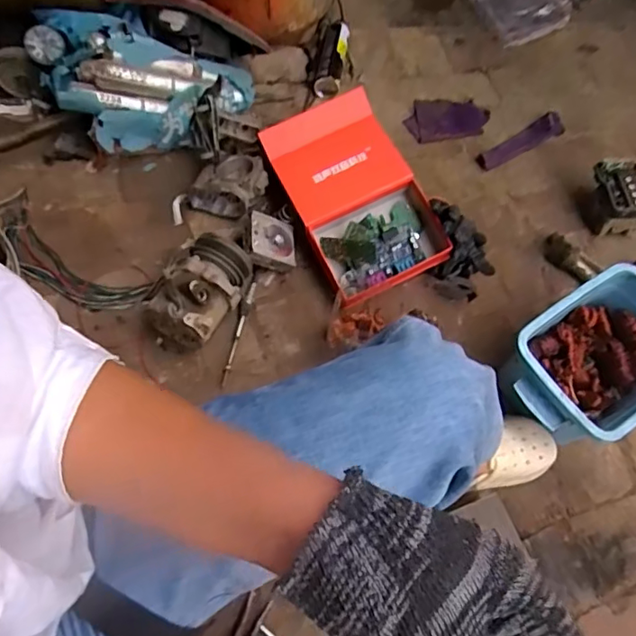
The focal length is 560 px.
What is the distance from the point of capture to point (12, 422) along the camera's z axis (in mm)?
272

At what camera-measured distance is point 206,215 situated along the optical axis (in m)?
1.01

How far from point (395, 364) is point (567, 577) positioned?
1.969 ft

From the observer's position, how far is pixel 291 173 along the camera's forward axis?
38.40 inches

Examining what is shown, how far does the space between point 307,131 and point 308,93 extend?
22.3 cm

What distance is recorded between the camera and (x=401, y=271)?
92.5 cm

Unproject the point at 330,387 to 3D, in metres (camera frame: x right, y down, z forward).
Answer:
(0.009, 0.054, 0.427)

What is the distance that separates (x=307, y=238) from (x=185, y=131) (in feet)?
0.99

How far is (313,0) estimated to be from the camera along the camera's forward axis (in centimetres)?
108.0

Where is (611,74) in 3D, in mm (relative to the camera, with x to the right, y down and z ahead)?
(658, -547, 1248)

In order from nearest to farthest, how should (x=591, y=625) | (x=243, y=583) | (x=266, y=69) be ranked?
(x=243, y=583), (x=591, y=625), (x=266, y=69)

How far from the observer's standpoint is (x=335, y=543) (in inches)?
8.52

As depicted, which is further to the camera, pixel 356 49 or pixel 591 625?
pixel 356 49

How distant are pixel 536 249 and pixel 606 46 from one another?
1.959 feet

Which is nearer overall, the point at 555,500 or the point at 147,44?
the point at 555,500

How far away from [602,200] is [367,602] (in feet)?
3.35

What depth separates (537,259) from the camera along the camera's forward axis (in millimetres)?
1028

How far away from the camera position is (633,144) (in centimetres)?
116.6

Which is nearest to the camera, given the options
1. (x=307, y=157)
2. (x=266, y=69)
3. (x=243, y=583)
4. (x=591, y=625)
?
(x=243, y=583)

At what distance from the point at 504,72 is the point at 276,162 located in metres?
0.61

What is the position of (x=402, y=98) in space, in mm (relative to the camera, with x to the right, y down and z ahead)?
(178, -464, 1176)

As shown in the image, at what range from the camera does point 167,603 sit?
44.8cm

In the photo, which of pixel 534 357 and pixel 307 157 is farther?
pixel 307 157
